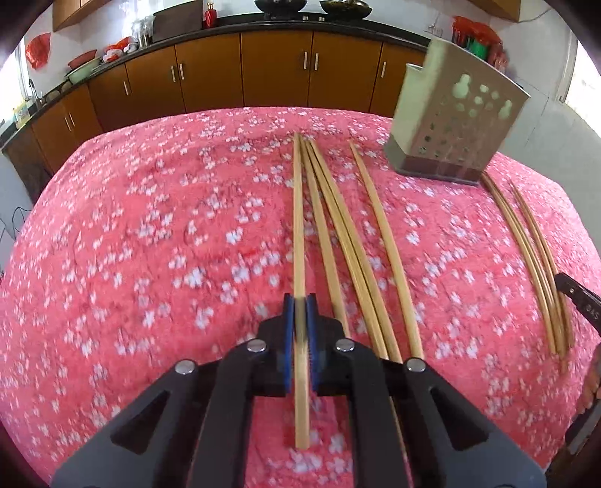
Q: what is distance of the chopstick at pixel (x=299, y=225) to the camera
Use millimetres.
A: 158
Q: What is the depth value of pixel (x=203, y=113) in millimetres?
A: 274
Q: Check if pixel (x=278, y=128) is closer to camera than pixel (x=356, y=265).
A: no
Q: What's the distance to pixel (x=446, y=329) from the camera position in millimetres?
A: 121
Q: please estimate depth for pixel (x=448, y=386)
Use millimetres.
A: 53
